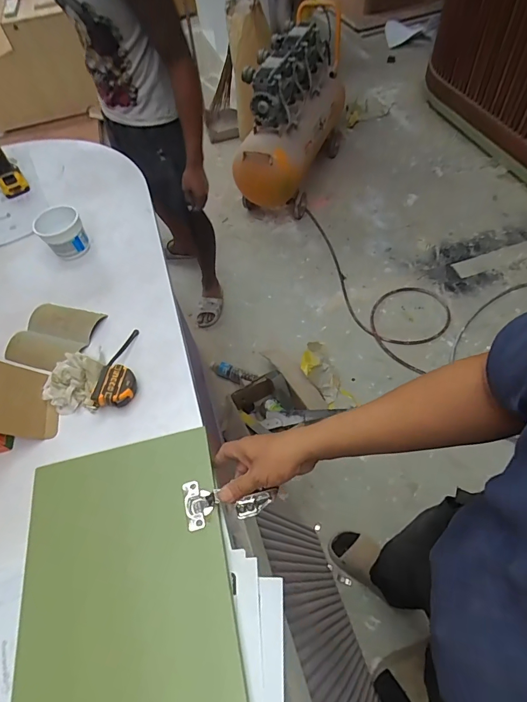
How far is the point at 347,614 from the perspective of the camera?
116.2 cm

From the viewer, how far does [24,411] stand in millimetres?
652

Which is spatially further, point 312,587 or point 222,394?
point 222,394

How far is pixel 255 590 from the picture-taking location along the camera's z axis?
48.0 cm

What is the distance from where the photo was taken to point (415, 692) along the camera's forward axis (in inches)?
41.09

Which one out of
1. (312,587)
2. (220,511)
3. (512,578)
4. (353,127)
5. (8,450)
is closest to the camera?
(512,578)

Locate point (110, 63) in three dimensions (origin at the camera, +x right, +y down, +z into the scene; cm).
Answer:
(-41.7, -78.6, 107.9)

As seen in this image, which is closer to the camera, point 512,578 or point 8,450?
point 512,578

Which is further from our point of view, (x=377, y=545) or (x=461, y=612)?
(x=377, y=545)

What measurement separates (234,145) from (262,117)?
87.7 centimetres

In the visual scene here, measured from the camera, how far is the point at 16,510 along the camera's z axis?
552 mm

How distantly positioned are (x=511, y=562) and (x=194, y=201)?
4.078 ft

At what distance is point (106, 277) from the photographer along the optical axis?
80.6cm

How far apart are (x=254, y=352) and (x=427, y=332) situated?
74.8 cm

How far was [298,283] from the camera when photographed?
6.237ft

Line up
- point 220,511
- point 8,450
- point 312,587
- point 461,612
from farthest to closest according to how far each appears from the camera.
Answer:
point 312,587 → point 8,450 → point 220,511 → point 461,612

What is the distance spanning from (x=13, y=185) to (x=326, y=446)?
3.290 feet

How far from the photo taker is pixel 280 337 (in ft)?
5.773

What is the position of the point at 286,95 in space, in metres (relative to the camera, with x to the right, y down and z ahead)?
(0.101, -1.123, 1.736)

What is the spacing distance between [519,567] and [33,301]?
854 mm

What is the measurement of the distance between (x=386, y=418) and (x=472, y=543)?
14.3 cm

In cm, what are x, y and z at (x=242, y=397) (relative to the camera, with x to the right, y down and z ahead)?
(-7.9, 17.2, 145.9)

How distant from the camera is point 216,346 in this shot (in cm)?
176.4
